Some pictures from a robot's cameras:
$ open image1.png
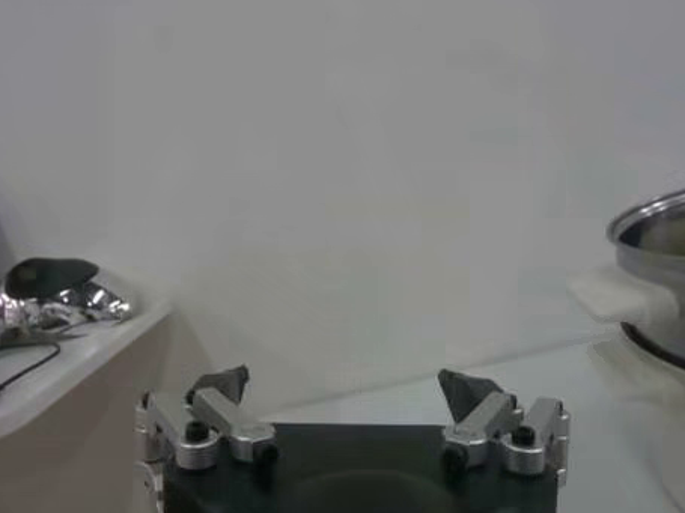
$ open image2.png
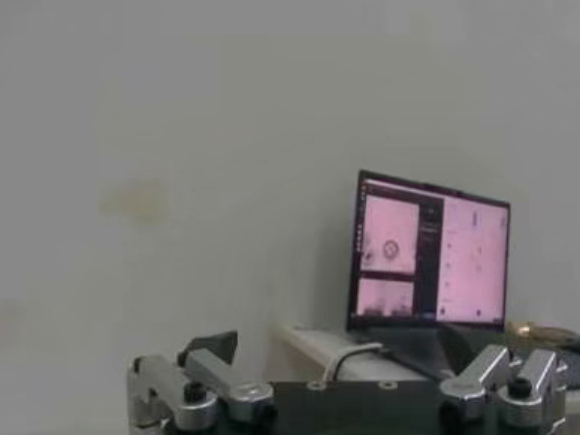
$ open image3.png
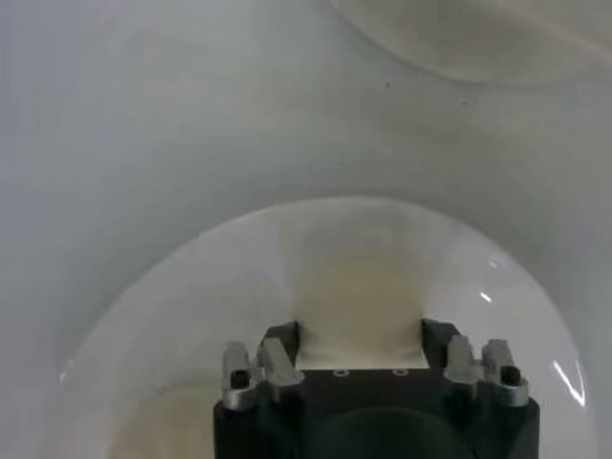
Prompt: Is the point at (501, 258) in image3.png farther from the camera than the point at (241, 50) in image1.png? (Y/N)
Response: N

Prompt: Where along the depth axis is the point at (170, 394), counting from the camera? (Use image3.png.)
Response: ~22.0 cm

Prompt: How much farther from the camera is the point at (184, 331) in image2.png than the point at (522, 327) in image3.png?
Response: 50.8 cm

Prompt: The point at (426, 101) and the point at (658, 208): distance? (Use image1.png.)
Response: ~30.9 cm

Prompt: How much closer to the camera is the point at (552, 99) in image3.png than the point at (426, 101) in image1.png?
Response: 38.1 cm

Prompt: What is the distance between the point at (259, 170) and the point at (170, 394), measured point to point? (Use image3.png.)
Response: ~12.9 cm

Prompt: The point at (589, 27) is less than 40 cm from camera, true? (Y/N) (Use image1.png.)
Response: N

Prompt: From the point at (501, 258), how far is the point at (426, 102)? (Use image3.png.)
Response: ~10.4 cm

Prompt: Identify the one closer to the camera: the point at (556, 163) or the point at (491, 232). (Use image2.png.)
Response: The point at (491, 232)

